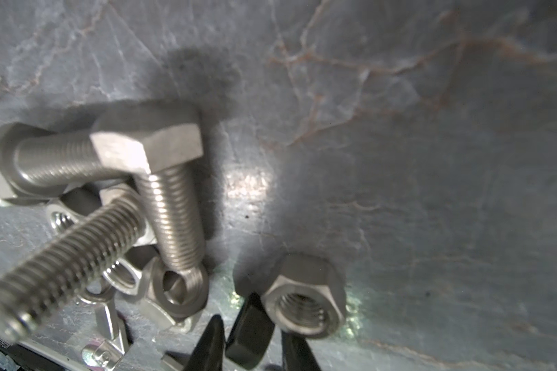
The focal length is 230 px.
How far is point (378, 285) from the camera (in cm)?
7.4
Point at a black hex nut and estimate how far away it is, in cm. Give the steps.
Location: (250, 340)
Edge pixels: (233, 323), (270, 340)
Apparent size = √((270 − 233)² + (340 − 323)²) = 41 px
Real size ≈ 1.6 cm
Distance = focal length × real size / apparent size = 230 × 1.6 / 41 = 9.0 cm
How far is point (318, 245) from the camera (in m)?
0.074
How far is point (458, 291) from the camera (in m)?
0.066
